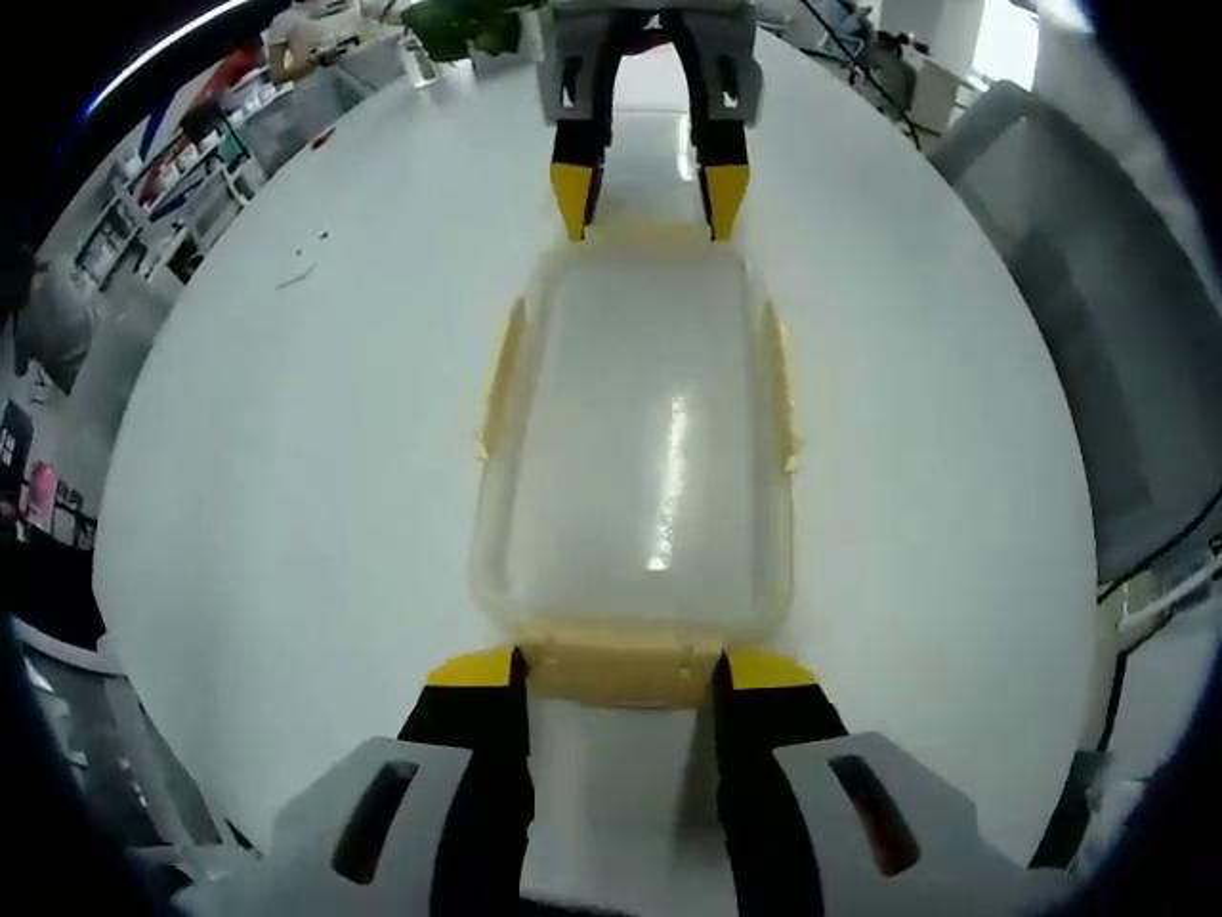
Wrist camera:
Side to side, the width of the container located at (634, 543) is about 121 mm.
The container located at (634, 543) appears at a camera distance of 142 mm.
